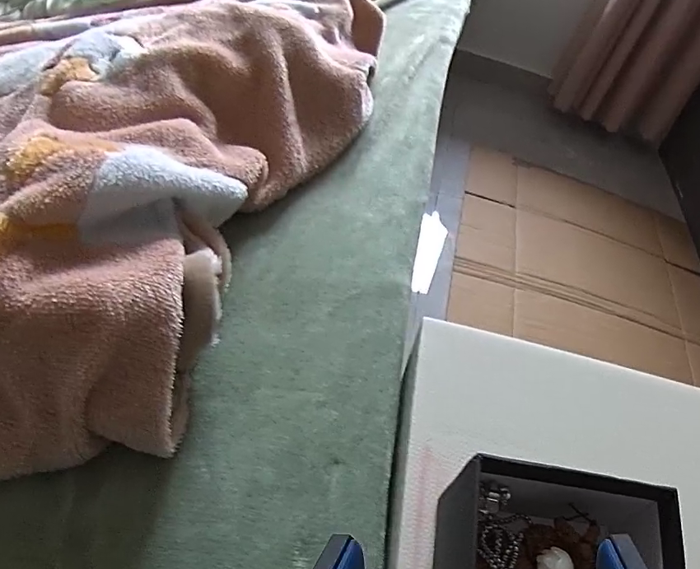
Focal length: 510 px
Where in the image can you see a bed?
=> column 142, row 499
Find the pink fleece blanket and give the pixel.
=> column 60, row 235
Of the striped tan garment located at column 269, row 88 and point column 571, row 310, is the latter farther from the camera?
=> Striped tan garment not found.
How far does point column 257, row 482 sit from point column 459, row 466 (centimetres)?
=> 10.1 cm.
